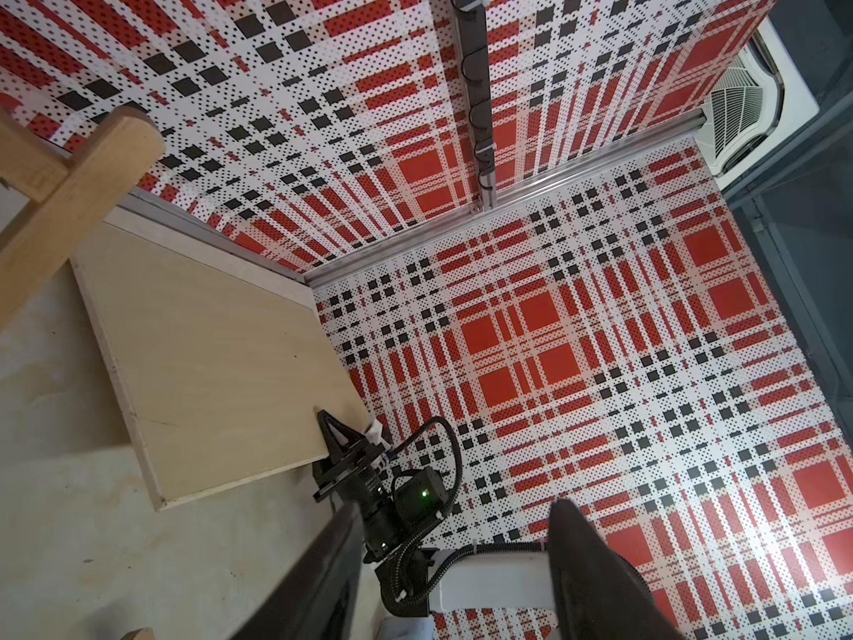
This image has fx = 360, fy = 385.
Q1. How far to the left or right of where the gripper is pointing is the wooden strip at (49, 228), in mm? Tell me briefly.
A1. 175 millimetres left, roughly.

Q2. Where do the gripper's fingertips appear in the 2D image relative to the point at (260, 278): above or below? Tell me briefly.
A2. The gripper's fingertips appear below the point at (260, 278) in the 2D image.

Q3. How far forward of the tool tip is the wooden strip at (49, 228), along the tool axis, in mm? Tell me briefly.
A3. Around 92 millimetres to go.

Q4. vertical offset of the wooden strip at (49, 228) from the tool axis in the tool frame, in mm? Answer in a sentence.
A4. It's 50 millimetres up.

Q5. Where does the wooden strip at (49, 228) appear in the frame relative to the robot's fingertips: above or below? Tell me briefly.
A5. In the frame, the wooden strip at (49, 228) is above the robot's fingertips.

